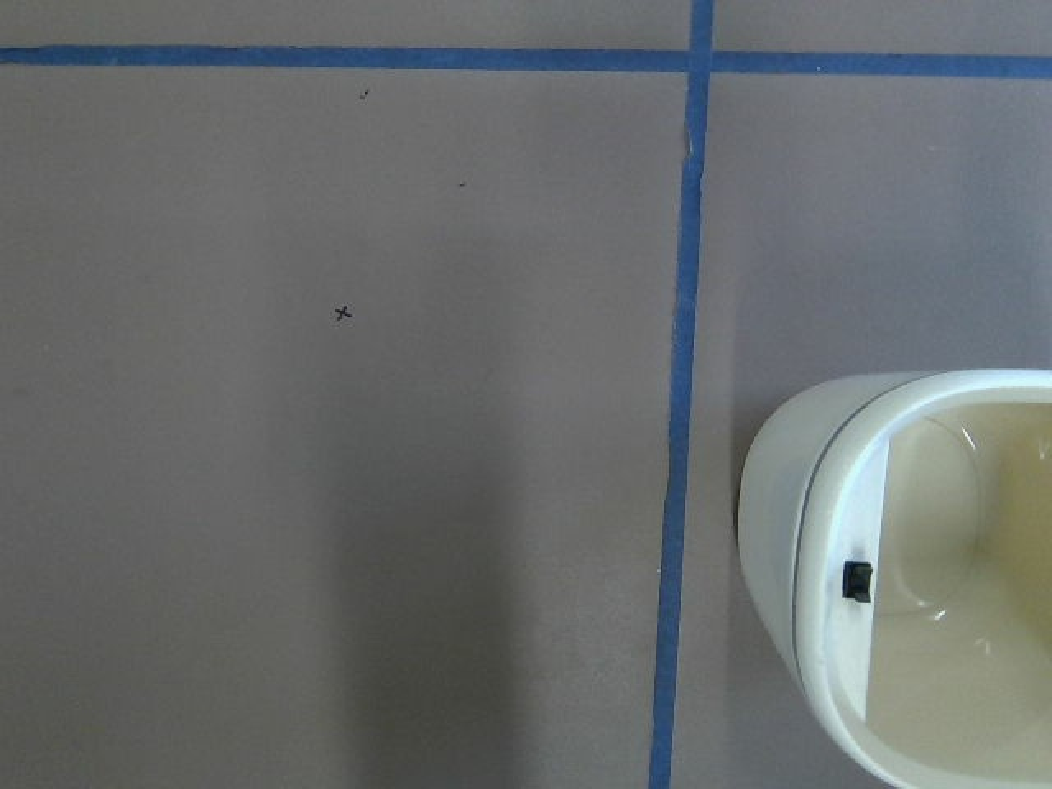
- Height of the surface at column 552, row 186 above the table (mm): 0
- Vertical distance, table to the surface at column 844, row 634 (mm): 132
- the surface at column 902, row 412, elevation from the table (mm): 138
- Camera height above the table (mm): 371
